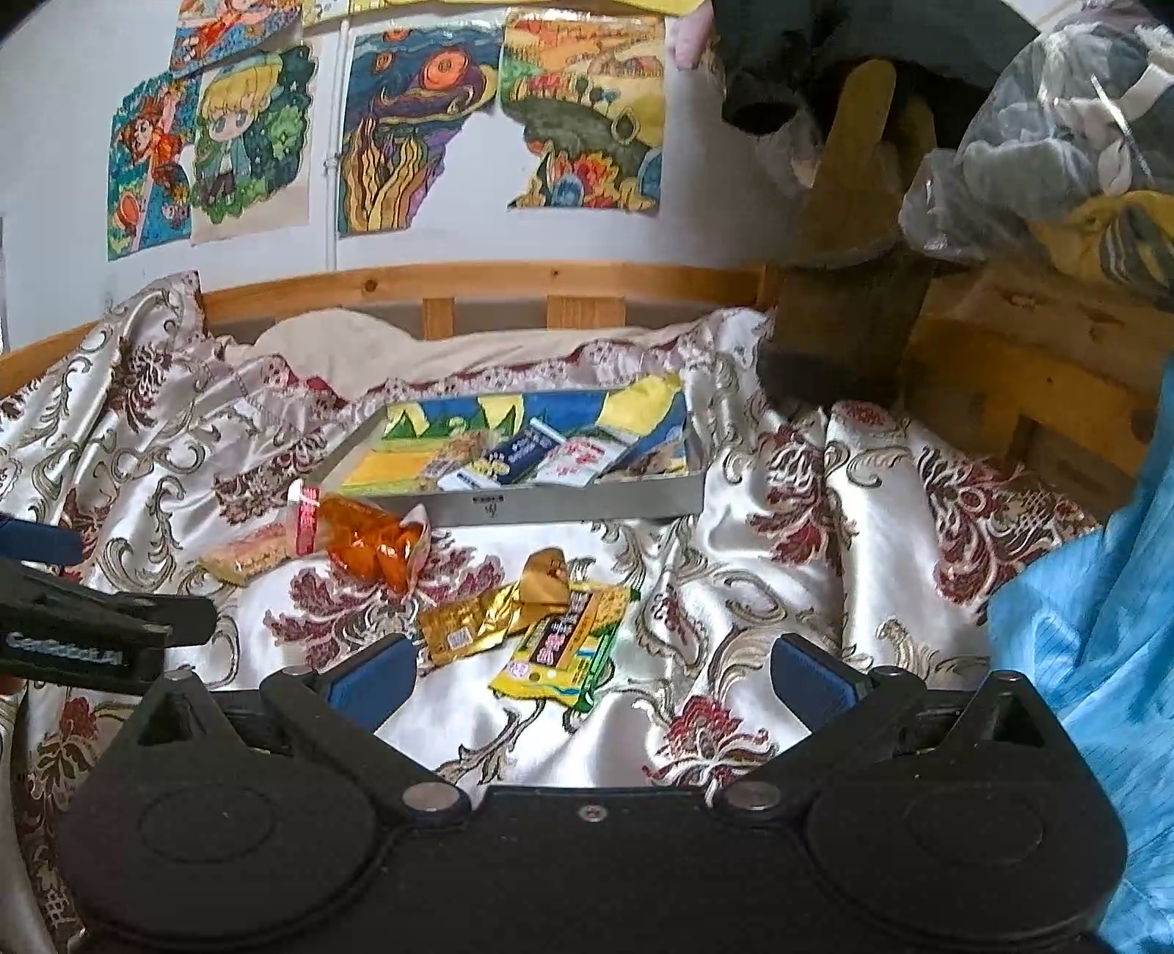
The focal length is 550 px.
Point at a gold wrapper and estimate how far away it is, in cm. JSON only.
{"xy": [467, 627], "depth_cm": 32.4}
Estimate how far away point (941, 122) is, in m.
0.341
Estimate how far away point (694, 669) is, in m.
0.280
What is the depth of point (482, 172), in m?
0.734
